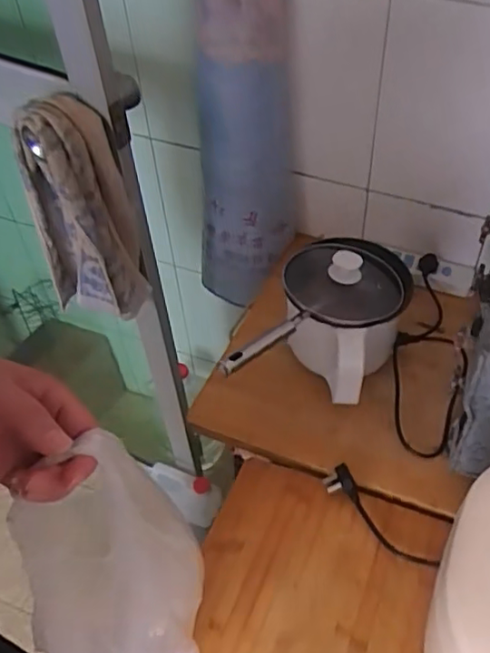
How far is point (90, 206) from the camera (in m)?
0.721
